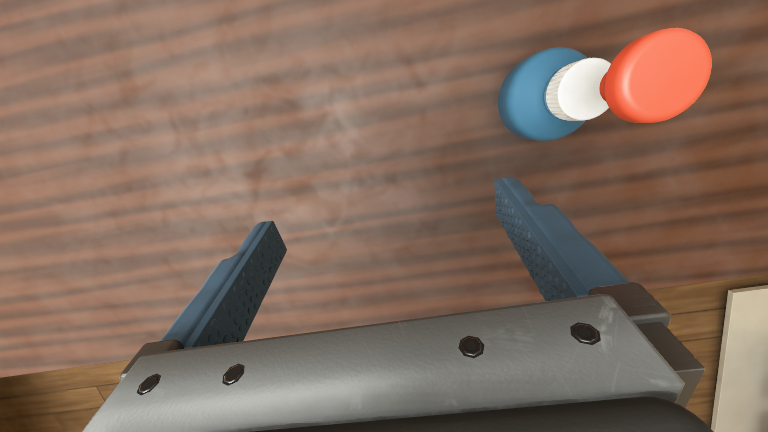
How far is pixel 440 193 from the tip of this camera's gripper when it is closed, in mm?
112

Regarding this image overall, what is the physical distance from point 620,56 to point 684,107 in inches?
1.24

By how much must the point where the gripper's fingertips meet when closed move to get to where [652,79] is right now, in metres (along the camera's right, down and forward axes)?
(0.103, -0.053, -0.039)

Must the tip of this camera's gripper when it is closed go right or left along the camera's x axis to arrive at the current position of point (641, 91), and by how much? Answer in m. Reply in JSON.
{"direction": "right", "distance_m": 0.100}

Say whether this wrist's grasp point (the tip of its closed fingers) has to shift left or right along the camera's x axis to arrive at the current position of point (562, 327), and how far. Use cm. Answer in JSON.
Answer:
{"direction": "right", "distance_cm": 3.5}

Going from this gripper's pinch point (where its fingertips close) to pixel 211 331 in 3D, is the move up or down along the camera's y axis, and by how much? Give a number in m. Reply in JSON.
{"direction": "down", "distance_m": 0.038}

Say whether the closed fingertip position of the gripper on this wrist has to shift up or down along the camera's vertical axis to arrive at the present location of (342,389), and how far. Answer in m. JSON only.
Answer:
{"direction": "down", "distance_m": 0.032}

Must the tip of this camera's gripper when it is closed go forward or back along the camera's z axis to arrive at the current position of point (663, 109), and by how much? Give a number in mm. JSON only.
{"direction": "back", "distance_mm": 36}

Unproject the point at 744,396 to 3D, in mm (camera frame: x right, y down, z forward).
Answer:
(1393, 698, 1173)

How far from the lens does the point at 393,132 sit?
242 mm

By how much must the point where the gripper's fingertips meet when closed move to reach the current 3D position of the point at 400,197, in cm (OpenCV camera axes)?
(1.5, -1.6, 10.3)

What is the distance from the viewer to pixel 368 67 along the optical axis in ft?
0.751

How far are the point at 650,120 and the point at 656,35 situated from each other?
3.1 centimetres

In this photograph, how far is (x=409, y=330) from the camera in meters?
0.065

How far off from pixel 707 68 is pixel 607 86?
1.24 inches

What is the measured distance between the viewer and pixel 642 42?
0.114 m

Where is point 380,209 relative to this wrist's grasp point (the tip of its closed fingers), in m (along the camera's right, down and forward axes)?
(-0.002, -0.006, 0.107)

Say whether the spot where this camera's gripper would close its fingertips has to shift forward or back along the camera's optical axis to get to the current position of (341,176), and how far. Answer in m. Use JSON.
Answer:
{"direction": "forward", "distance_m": 0.101}

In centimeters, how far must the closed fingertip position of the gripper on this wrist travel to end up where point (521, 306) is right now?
9.7

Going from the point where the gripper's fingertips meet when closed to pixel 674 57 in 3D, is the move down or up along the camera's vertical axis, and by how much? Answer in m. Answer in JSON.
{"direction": "up", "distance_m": 0.060}
